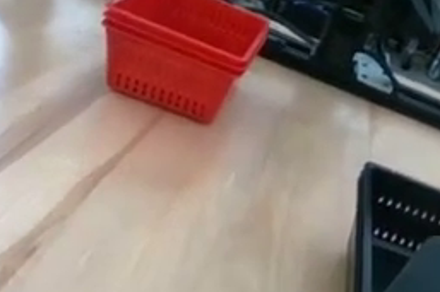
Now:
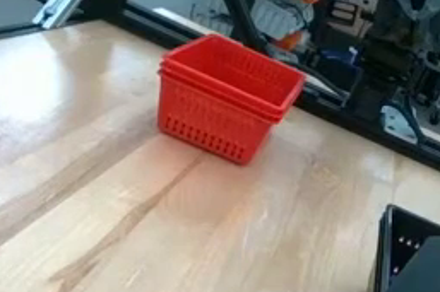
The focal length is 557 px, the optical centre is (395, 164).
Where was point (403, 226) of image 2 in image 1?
[383, 185]
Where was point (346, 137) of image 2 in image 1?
[316, 87]
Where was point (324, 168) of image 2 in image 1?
[294, 122]
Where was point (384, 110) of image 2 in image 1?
[356, 57]
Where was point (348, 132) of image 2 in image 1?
[318, 82]
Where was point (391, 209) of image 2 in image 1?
[369, 167]
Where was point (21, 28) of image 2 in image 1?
out of view
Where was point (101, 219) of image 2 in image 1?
[45, 192]
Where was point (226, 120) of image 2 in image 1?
[184, 74]
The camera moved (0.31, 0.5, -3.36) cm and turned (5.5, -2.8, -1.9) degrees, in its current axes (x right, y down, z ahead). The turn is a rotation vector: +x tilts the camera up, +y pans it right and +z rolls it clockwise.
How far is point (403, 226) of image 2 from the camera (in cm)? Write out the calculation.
In image 1: (383, 185)
Lens distortion: small
With the camera's turn undone = (383, 185) rotated by (-5.5, 2.8, 1.9) degrees = (409, 239)
Disparity in y = 239 - 226 = 13 px
Pixels from centre = 239 - 164 = 75 px
Depth = (focal length * move down - pixels from centre * move ahead) / disparity = (557 * 0.5 - 75 * (-3.36)) / 13 = (278.5 - (-252)) / 13 = 530.5 / 13 = 40.8 cm
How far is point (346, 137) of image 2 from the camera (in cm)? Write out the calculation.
In image 1: (316, 87)
Lens distortion: small
With the camera's turn undone = (316, 87) rotated by (-5.5, 2.8, 1.9) degrees = (346, 139)
Disparity in y = 139 - 137 = 2 px, too small to triangulate
Estimated depth: about 71.3 cm
